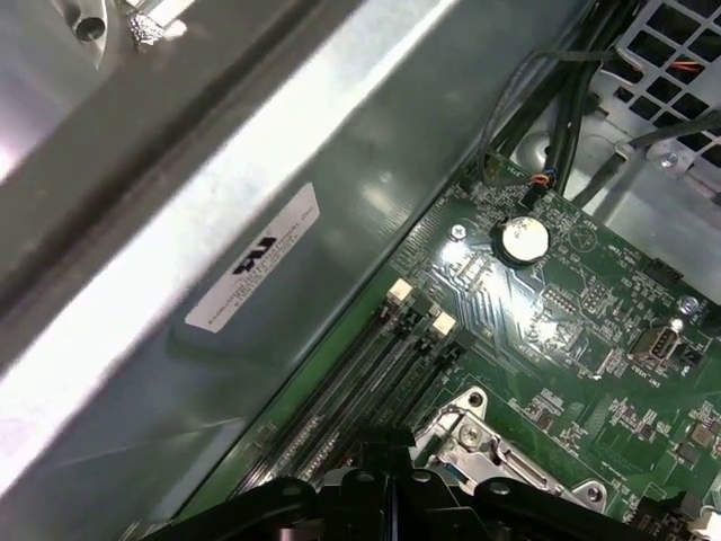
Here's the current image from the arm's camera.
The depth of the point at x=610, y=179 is 0.219 m.
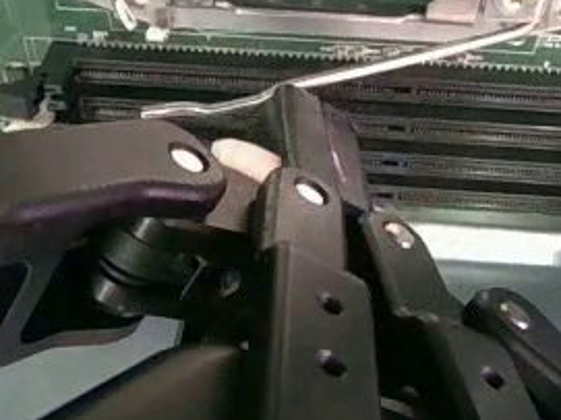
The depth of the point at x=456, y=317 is 0.115 m.
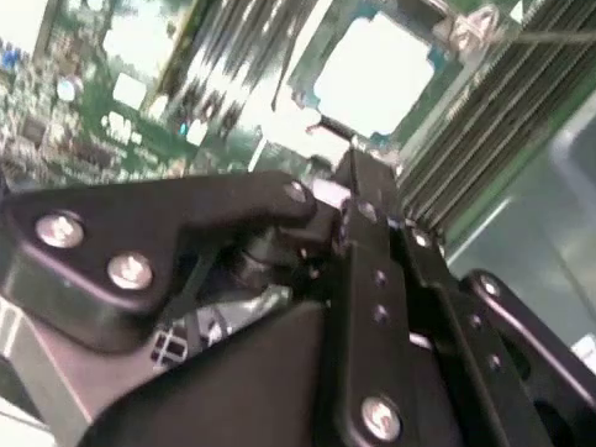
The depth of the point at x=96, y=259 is 0.069 m.
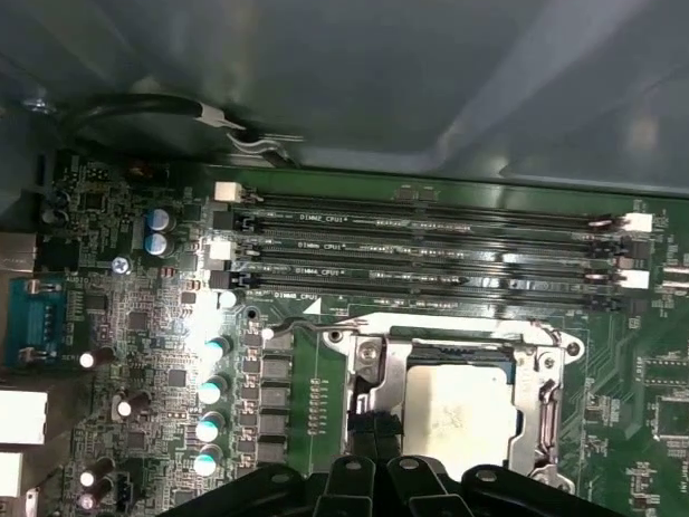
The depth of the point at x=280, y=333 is 0.164 m.
